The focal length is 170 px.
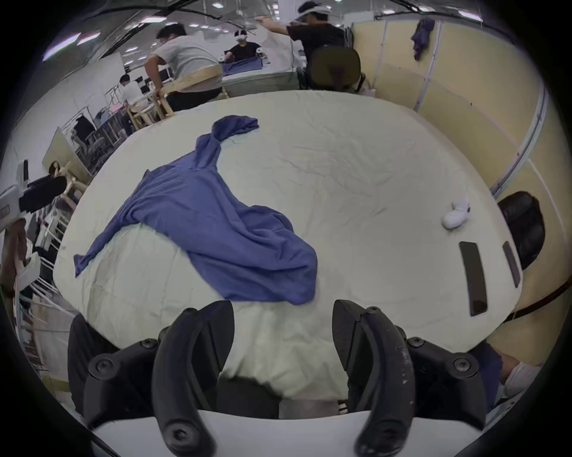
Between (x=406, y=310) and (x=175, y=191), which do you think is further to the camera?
(x=175, y=191)

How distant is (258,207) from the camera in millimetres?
294

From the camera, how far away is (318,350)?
17.9cm

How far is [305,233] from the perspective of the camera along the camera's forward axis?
0.881ft

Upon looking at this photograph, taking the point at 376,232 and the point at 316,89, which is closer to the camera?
the point at 376,232

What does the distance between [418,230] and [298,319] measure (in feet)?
0.87

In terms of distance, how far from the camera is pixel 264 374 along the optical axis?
166 mm

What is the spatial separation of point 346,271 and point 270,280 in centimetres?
10.9

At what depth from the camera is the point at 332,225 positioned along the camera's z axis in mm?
273

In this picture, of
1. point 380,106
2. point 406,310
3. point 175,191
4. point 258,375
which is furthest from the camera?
point 380,106

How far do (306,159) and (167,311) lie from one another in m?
0.41

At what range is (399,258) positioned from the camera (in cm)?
23.3

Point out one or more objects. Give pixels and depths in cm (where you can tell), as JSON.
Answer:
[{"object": "dark phone", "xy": [473, 275]}, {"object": "shirt", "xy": [216, 223], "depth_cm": 28.5}]

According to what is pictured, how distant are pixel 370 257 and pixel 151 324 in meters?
0.38

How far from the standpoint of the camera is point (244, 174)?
0.35 metres

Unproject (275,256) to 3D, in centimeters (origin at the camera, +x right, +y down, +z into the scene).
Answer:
(-1.5, 3.8, 23.5)

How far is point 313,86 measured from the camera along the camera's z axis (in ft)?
3.45

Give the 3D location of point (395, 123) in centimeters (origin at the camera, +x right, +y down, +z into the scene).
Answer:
(43.6, -42.1, 49.7)
